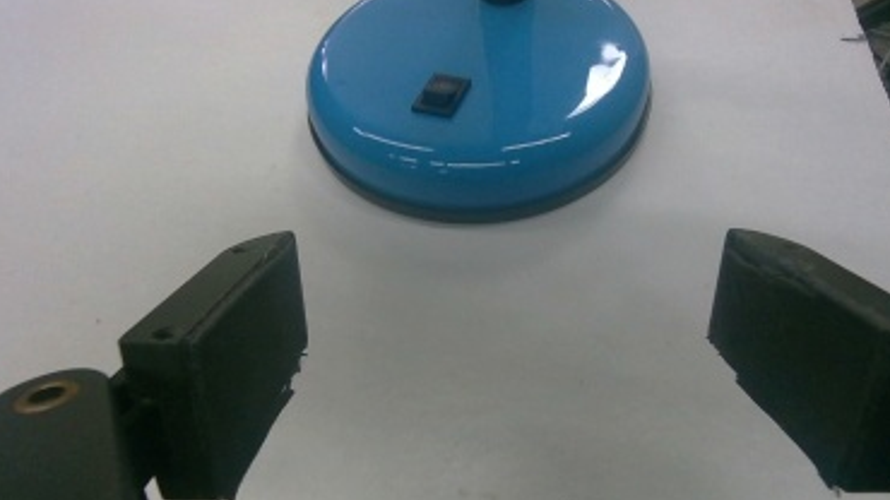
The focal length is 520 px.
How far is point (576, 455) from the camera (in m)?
0.138
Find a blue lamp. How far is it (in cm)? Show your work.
Location: (479, 87)
Opposite edges: (309, 98), (648, 98)
Apparent size = 648 - 309 = 339 px
Actual size ~ 12.6 cm
Depth = focal length * actual size / apparent size = 520 * 12.6 / 339 = 19.3 cm
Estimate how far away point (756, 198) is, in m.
0.183
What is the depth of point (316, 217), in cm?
18.9
